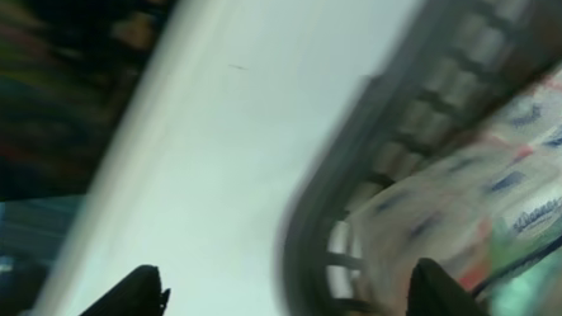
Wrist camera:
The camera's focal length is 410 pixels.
camera to the spot at pixel (331, 90) distance pls
=> 18.3 inches
Does the spot at pixel (283, 187) or the spot at pixel (348, 178) sit farther from the camera?
=> The spot at pixel (283, 187)
How far from the camera would you say the spot at pixel (122, 296) is?
=> 3.0 inches
Camera distance of the spot at pixel (193, 86)?
=> 15.5 inches
Give the 3D distance separating the spot at pixel (348, 178) and the spot at pixel (264, 57).
=> 6.6 inches
